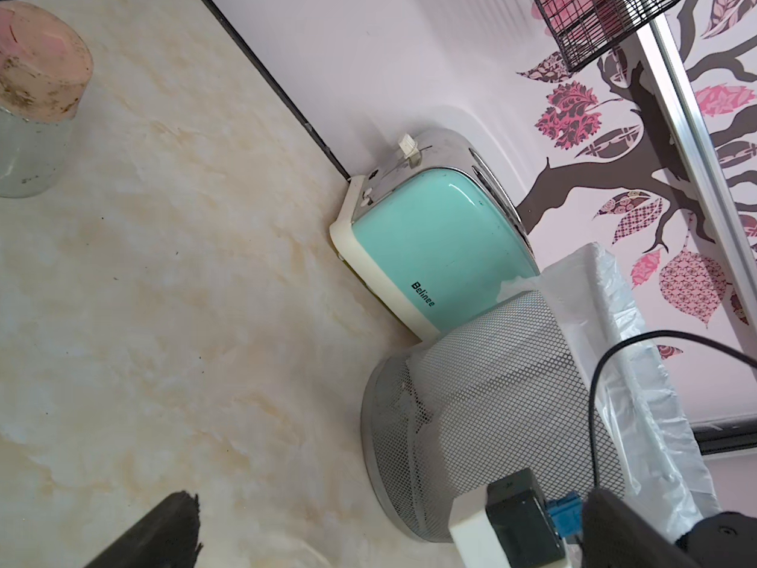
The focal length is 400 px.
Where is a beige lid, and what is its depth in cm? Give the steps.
Location: (29, 58)
Opposite edges: (9, 110), (51, 14)
Size in the image = √((51 - 9)² + (110 - 14)²) = 105 px
Actual size ≈ 5.5 cm
Distance = focal length × actual size / size in the image = 400 × 5.5 / 105 = 21.0 cm
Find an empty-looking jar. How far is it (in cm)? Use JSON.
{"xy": [5, 116], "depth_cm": 22.9}
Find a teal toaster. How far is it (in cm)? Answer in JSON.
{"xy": [427, 232], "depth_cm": 48.0}
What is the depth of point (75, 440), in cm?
25.7
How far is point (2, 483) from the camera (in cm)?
22.6
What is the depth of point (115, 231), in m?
0.320
